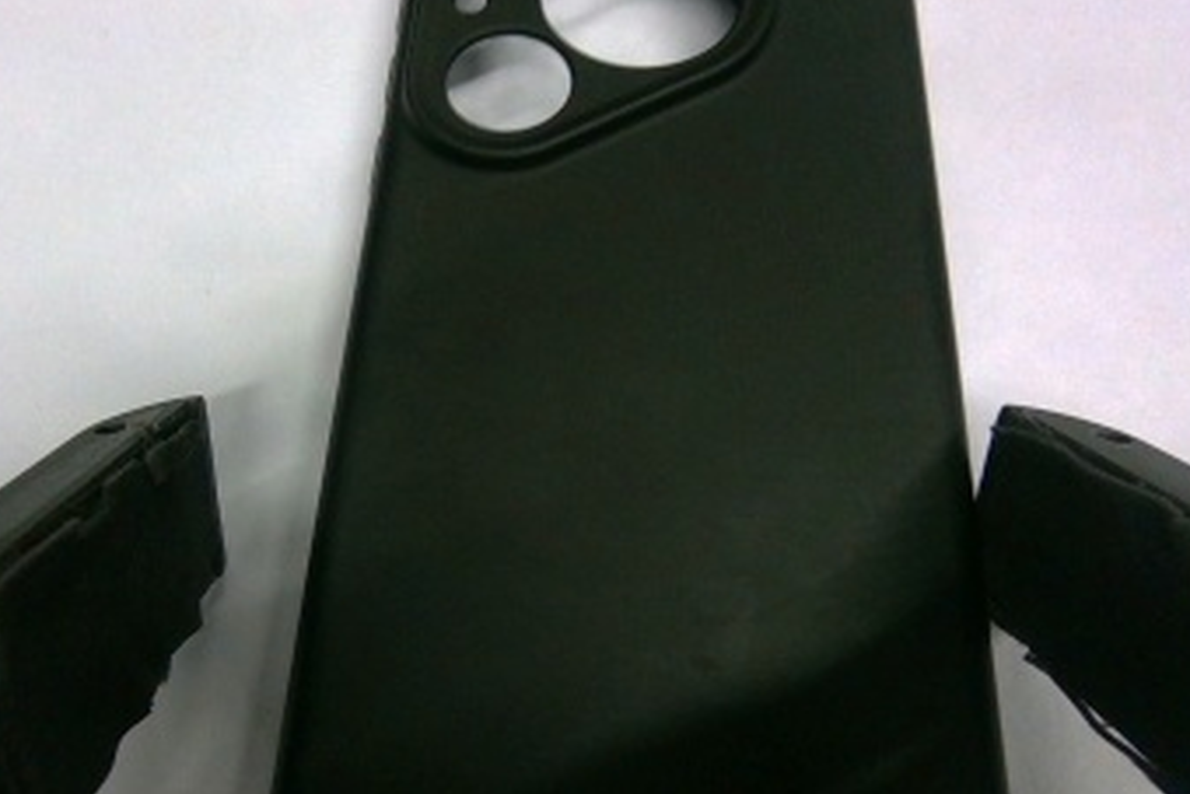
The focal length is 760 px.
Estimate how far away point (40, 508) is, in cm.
6.3
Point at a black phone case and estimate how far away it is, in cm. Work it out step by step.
Pixel: (642, 624)
Edge pixels: (341, 402), (960, 402)
Apparent span = 960 - 341 = 619 px
Real span ~ 7.0 cm
Depth = focal length * real span / apparent span = 760 * 7.0 / 619 = 8.6 cm
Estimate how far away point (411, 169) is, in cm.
9.7
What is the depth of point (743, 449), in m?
0.084
